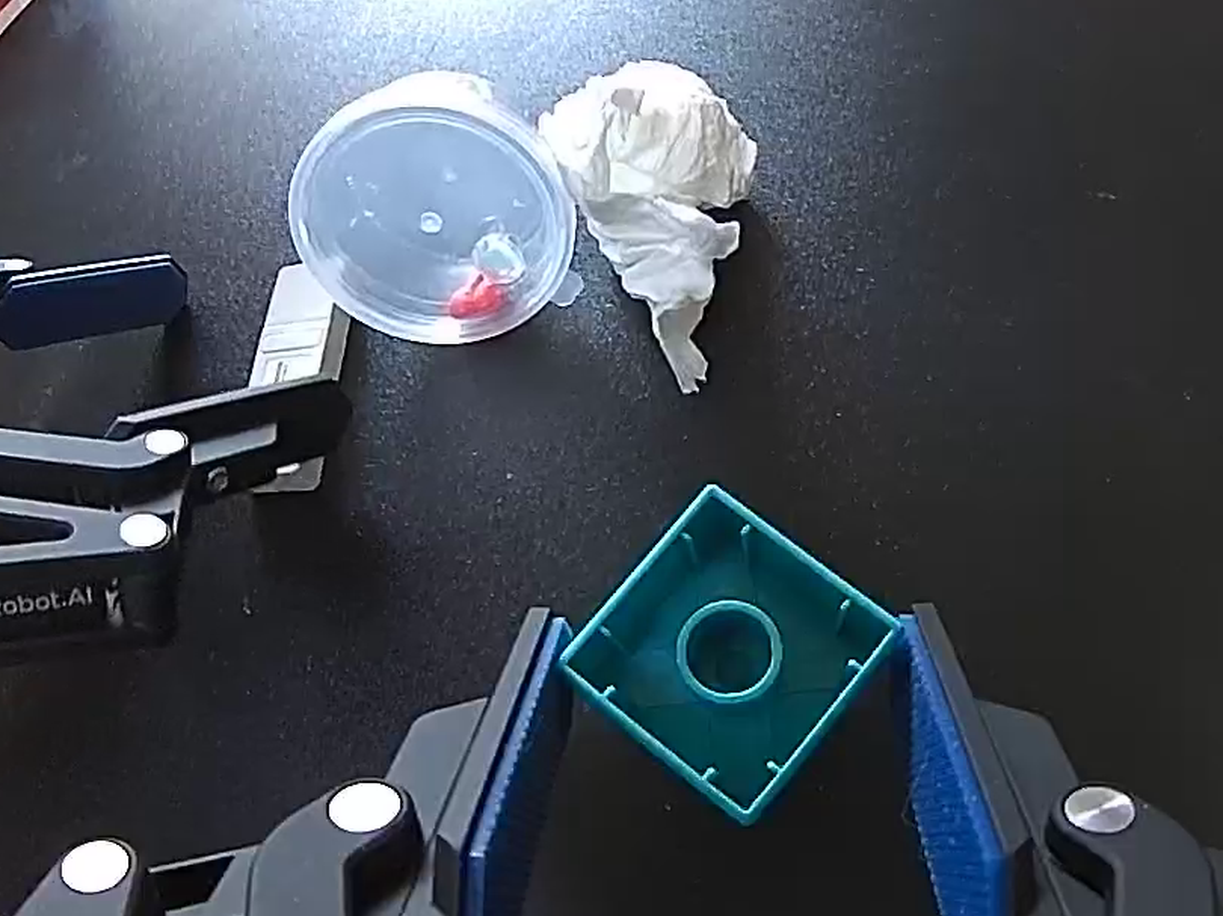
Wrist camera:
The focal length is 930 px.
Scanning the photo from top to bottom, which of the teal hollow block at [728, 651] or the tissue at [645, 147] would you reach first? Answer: the tissue
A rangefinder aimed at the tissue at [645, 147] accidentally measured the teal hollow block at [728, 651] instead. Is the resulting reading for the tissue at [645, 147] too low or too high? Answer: too low
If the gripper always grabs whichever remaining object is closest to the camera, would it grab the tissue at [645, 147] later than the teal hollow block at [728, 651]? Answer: yes
